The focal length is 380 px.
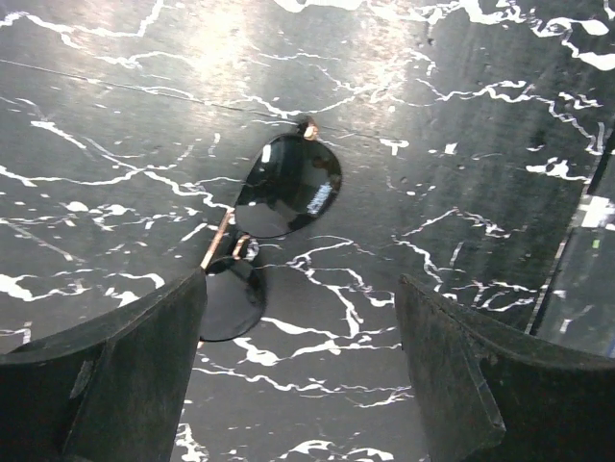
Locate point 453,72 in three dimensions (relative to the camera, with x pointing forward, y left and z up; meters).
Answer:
(0.210, -0.086, 0.090)

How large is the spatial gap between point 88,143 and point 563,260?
30.6cm

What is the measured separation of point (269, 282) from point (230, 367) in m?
0.068

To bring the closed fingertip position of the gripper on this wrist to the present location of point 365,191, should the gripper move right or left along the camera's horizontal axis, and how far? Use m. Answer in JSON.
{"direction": "right", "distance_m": 0.041}

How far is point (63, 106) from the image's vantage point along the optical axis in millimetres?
197

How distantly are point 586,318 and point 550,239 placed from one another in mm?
74

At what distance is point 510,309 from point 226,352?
7.82 inches

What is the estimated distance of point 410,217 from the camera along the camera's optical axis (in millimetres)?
233

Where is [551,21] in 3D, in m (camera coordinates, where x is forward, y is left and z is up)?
(0.206, -0.139, 0.117)

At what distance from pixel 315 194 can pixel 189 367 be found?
0.120 m

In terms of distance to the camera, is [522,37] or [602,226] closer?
[522,37]

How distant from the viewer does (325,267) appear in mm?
239

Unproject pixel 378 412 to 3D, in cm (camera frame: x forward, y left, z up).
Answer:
(27.9, -5.8, -13.3)

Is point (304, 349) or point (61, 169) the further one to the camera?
point (304, 349)

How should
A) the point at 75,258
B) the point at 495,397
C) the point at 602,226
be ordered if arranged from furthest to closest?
the point at 602,226, the point at 75,258, the point at 495,397

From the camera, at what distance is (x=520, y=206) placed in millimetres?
238

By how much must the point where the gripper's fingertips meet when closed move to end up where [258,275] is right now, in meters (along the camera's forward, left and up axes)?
(0.087, 0.024, -0.008)

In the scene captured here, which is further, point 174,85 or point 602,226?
point 602,226

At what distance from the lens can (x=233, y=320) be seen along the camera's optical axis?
244mm

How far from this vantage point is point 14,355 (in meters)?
0.067

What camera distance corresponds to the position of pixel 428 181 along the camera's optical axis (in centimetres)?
22.8

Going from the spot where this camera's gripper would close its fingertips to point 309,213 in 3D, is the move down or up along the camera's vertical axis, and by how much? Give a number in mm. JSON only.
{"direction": "up", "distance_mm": 31}

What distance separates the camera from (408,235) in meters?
0.237

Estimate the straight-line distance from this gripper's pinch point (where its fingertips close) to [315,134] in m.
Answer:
0.096

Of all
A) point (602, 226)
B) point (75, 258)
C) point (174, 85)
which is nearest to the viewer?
point (174, 85)

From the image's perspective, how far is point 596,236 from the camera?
0.250 meters

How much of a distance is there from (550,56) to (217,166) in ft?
0.653
